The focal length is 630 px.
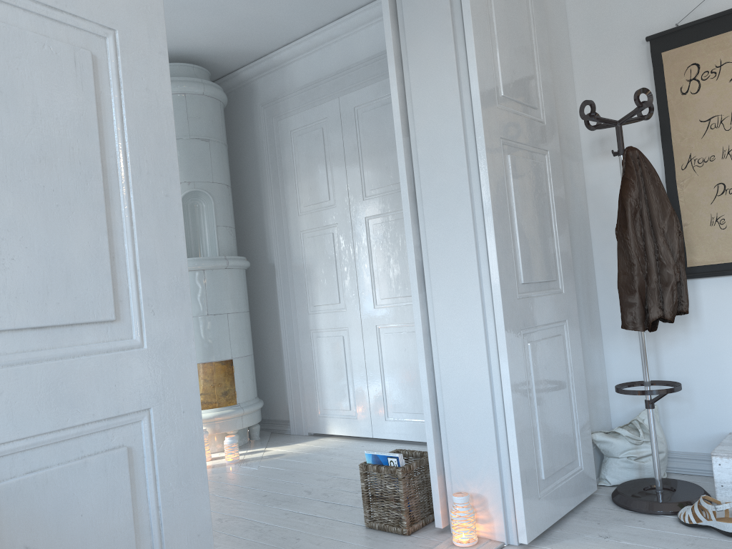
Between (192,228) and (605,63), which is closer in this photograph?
(605,63)

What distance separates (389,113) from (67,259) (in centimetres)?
320

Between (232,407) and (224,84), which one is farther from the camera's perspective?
(224,84)

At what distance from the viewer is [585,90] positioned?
3.17 metres

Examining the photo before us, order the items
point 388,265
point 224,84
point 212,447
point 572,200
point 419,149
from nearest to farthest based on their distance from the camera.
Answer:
point 419,149 < point 572,200 < point 388,265 < point 212,447 < point 224,84

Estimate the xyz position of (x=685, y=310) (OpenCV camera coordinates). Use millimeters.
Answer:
(1261, 96, 2499)

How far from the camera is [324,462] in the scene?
3.80 metres

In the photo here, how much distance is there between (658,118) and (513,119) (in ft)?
3.09

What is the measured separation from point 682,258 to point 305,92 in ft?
9.44

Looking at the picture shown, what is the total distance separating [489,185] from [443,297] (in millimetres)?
455

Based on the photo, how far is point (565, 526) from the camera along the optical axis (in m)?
2.42

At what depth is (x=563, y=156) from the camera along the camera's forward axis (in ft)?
9.89

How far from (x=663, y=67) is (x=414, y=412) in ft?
7.72

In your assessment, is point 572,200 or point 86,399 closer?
point 86,399

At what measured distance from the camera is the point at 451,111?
2.36 metres

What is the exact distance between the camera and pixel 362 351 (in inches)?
168

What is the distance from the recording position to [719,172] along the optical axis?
2.77 metres

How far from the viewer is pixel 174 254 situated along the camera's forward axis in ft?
4.17

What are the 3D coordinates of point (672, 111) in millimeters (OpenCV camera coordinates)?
(1391, -791, 2878)

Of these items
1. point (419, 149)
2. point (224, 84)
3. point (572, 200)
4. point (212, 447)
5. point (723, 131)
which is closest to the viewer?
point (419, 149)

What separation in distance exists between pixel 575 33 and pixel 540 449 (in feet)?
6.86

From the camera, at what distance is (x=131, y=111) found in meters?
1.22

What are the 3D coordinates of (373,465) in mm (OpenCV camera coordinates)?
(31, 732, 2594)
